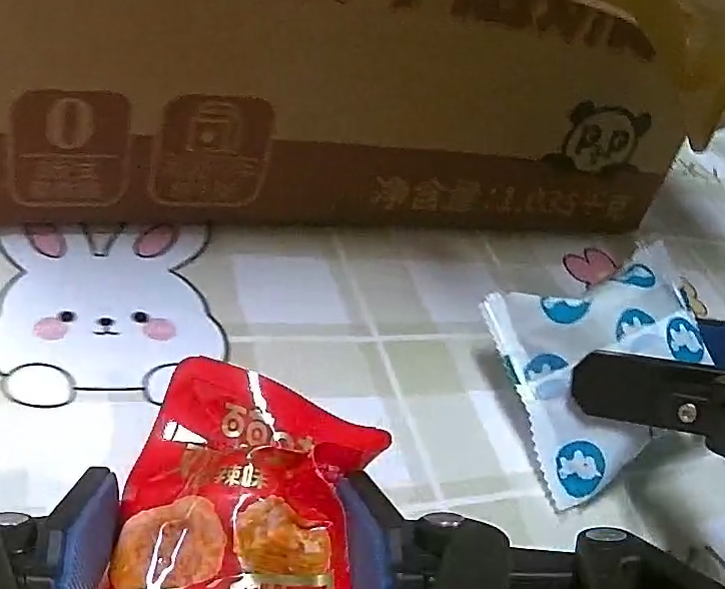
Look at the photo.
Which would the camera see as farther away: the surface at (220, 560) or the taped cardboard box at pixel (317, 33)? taped cardboard box at pixel (317, 33)
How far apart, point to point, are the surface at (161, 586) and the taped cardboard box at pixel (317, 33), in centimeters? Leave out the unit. 16.1
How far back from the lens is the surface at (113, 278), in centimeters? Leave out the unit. 22.5
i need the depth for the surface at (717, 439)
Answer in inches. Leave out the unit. 7.3
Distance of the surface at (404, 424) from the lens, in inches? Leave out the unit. 8.6
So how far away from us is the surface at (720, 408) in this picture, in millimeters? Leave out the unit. 185
